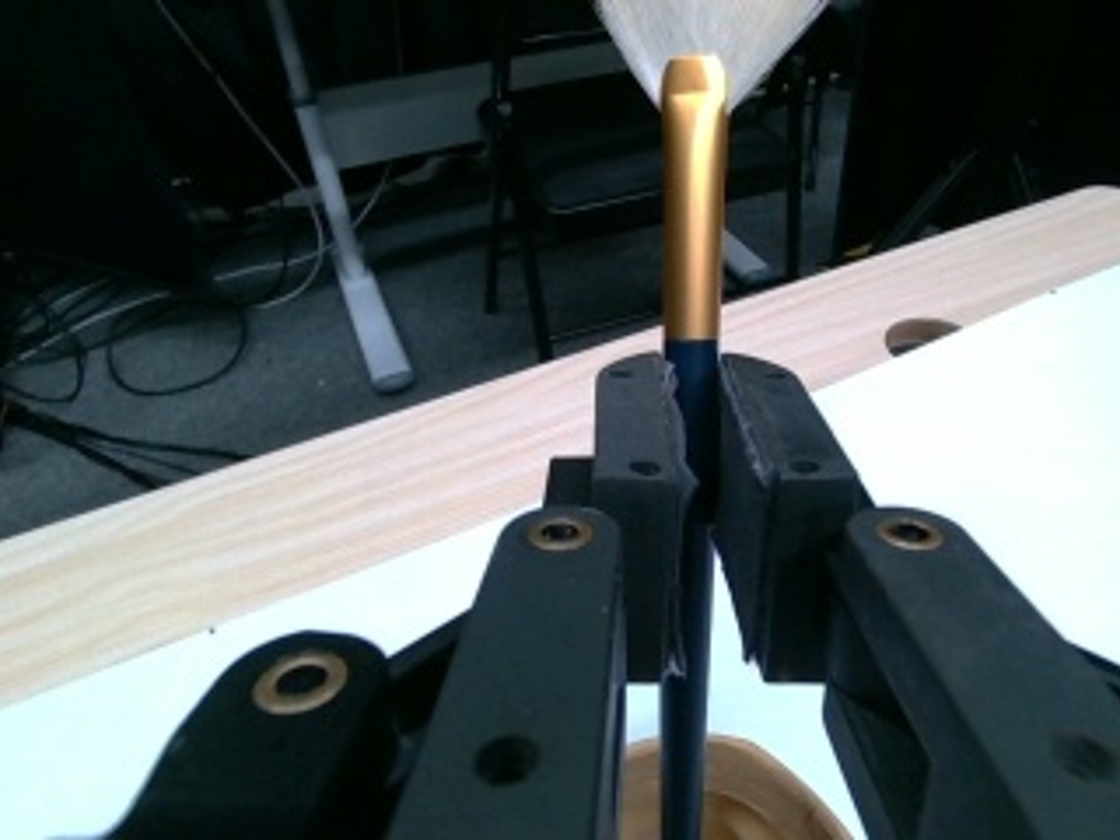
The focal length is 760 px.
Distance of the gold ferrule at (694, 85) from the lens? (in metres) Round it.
About 0.09 m.

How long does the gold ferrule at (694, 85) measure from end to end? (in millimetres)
About 35 mm.

